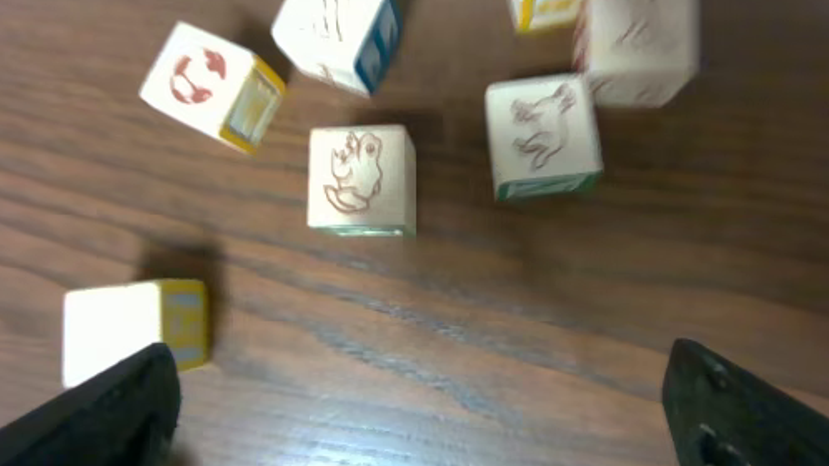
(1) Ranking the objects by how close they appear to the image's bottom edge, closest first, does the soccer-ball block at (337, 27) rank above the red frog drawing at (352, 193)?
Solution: No
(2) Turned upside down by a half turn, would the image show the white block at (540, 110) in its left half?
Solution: Yes
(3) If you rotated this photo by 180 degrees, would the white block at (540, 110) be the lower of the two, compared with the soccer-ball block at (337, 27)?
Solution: No
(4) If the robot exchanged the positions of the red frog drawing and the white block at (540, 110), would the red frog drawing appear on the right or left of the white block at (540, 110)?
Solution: Right
